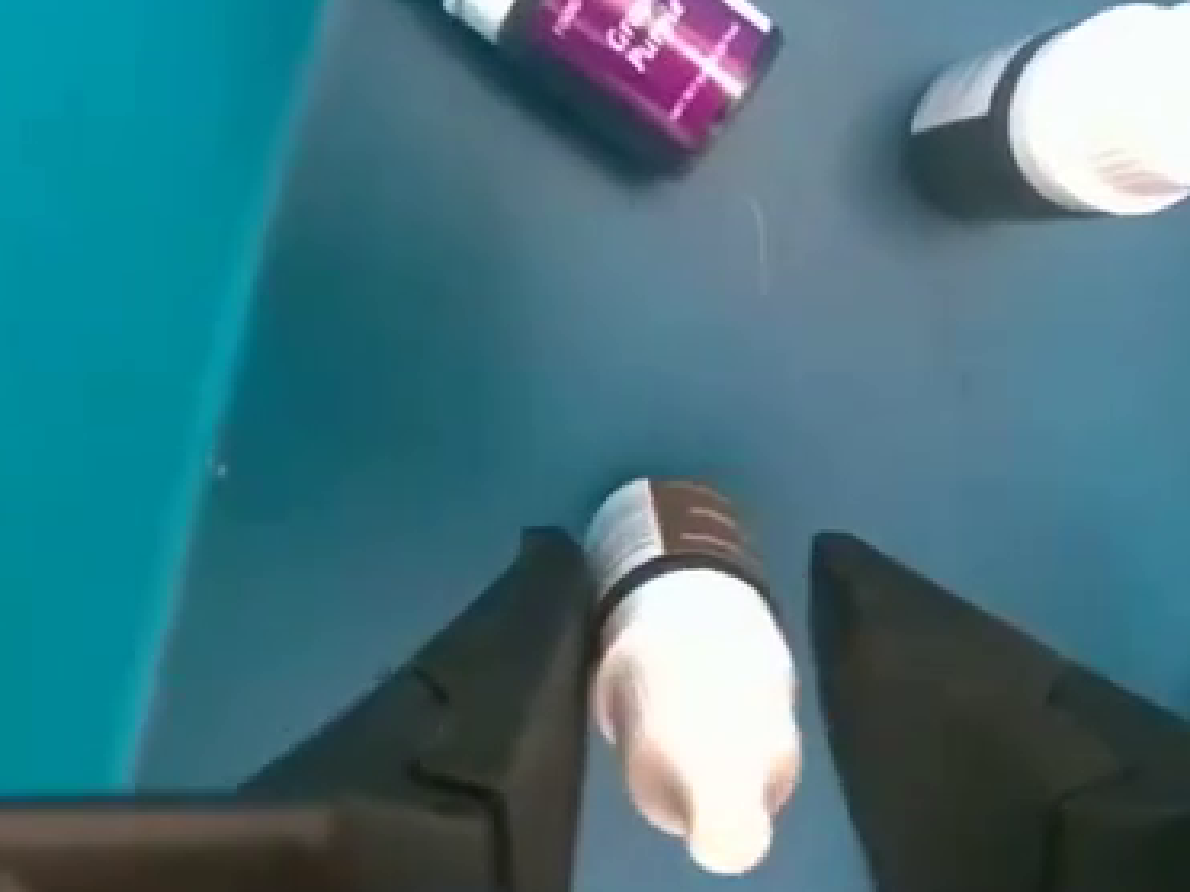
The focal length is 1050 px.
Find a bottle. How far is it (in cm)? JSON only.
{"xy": [630, 30], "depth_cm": 9.9}
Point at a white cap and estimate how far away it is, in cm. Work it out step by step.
Pixel: (694, 688)
Opposite edges: (647, 586), (768, 848)
Size in the image = √((768 − 647)² + (848 − 586)²) = 289 px
True size ≈ 2.2 cm
Distance = focal length × true size ÷ size in the image = 1050 × 2.2 ÷ 289 = 8.0 cm
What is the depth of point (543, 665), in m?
0.07
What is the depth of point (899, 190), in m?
0.12
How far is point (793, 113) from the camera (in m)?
0.12
